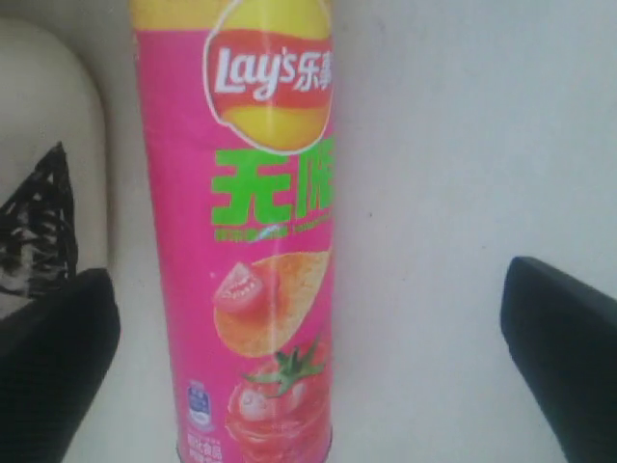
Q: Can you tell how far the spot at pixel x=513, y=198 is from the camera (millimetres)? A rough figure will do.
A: 193 mm
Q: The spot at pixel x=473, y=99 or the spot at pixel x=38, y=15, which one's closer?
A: The spot at pixel x=473, y=99
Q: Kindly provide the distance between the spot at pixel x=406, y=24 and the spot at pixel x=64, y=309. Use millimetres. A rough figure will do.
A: 158 mm
